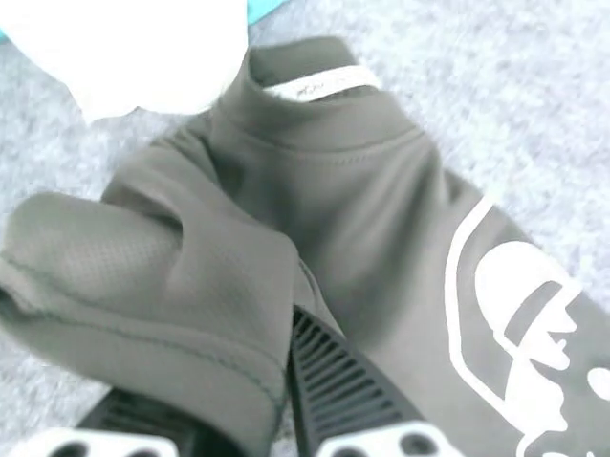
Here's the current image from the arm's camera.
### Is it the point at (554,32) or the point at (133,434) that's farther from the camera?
The point at (554,32) is the farther one.

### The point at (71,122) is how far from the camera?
Roughly 8.4 inches from the viewpoint.

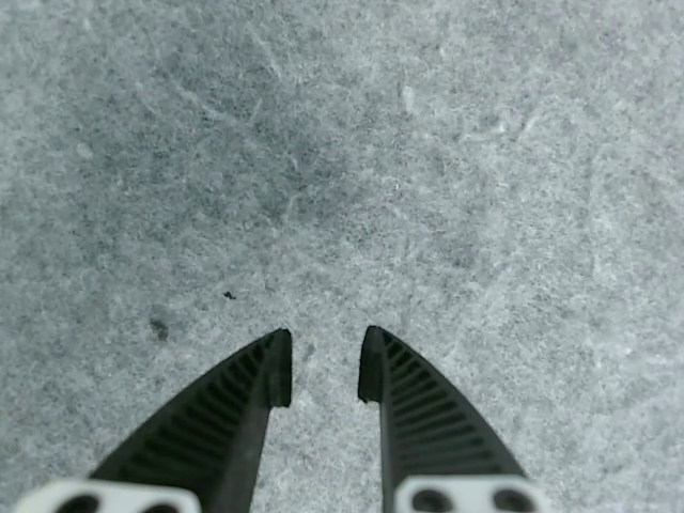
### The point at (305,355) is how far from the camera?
Roughly 7.1 inches from the viewpoint.

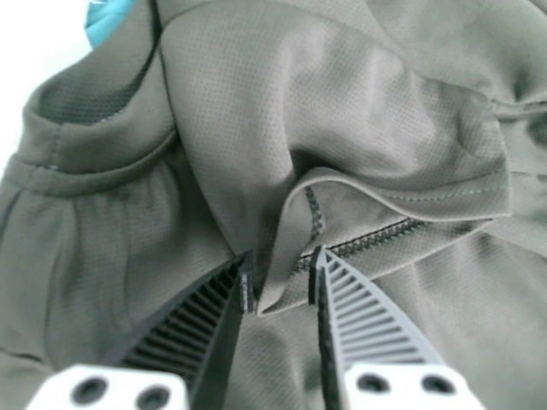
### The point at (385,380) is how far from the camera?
Roughly 2.9 inches from the viewpoint.

